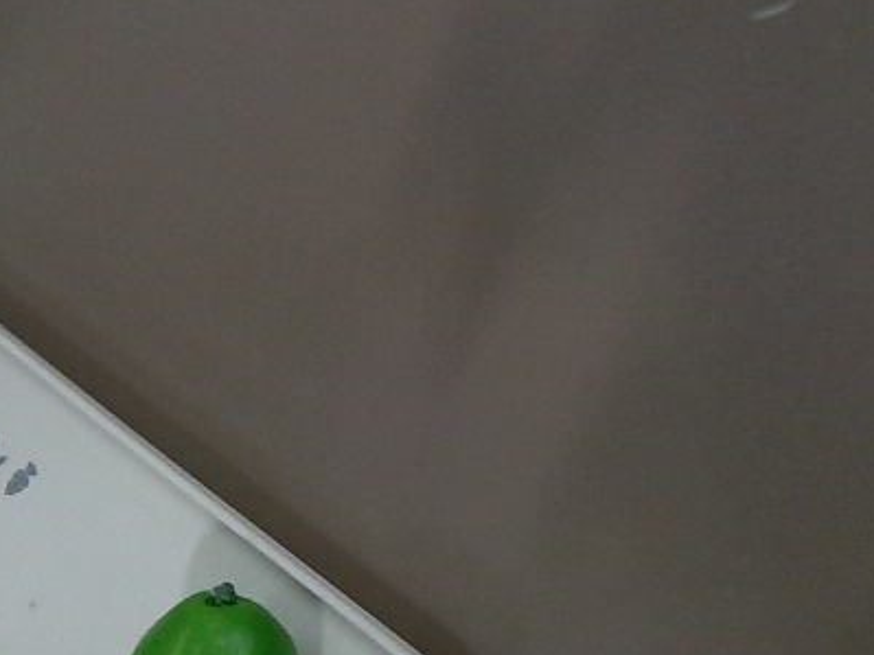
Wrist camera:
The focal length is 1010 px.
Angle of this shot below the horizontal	68°
